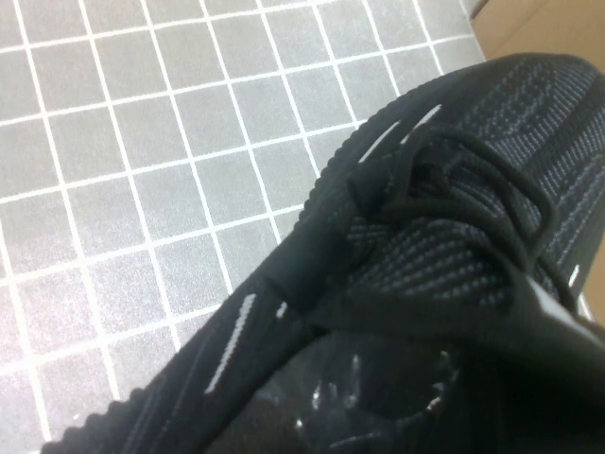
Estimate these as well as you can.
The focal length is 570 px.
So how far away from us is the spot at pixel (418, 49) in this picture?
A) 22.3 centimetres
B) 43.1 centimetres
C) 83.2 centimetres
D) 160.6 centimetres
B
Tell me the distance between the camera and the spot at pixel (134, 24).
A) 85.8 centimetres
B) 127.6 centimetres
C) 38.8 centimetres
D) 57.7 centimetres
C
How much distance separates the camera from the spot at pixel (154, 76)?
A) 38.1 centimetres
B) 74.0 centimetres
A
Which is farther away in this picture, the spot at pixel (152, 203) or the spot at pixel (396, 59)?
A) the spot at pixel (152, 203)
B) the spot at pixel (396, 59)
B
